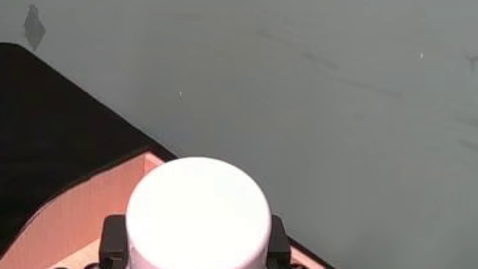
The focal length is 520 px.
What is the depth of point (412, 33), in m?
0.363
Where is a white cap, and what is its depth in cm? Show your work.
Location: (200, 236)
Edges: (128, 242), (268, 242)
Apparent size = 268 - 128 = 140 px
Real size ≈ 3.2 cm
Distance from the camera = focal length · real size / apparent size = 520 · 3.2 / 140 = 11.9 cm
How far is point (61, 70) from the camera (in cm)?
78.6
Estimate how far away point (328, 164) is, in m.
0.449
